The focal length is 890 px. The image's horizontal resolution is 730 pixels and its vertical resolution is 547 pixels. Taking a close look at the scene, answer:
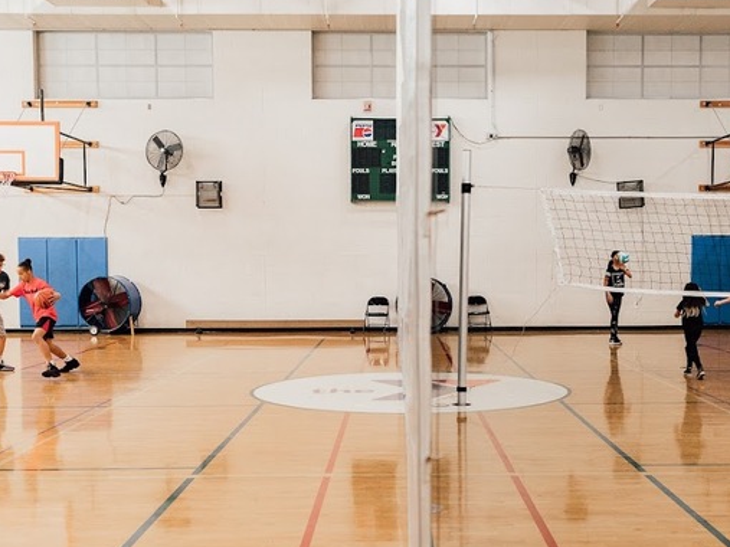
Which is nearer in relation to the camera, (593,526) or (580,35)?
(593,526)

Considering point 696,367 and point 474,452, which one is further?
point 696,367

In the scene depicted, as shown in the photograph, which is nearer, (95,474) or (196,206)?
(95,474)

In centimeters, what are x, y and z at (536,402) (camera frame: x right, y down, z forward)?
(167, 125, 849)

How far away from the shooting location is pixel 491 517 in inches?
189

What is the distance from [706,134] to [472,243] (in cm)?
485

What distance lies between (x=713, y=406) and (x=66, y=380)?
7.13m

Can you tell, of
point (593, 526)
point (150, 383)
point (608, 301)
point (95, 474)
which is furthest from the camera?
point (608, 301)

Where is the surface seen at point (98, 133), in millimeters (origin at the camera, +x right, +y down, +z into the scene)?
(-4918, -2581, 16979)

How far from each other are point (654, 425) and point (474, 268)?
9481 millimetres

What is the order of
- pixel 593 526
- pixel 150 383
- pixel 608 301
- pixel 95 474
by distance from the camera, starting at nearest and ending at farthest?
1. pixel 593 526
2. pixel 95 474
3. pixel 150 383
4. pixel 608 301

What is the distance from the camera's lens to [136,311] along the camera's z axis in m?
16.5

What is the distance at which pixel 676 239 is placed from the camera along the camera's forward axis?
16525 millimetres

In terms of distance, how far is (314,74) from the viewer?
17.0m

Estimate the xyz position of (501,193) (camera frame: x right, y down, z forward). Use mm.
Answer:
(2581, -1493, 16679)

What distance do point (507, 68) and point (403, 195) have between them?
15.4 meters

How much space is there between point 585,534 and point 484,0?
43.2ft

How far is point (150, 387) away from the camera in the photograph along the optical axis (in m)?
9.85

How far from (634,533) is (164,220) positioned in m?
13.8

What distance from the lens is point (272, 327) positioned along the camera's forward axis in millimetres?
16825

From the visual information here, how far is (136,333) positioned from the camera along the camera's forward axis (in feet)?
55.1

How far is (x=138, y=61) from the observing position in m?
17.1

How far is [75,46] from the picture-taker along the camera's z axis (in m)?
17.1
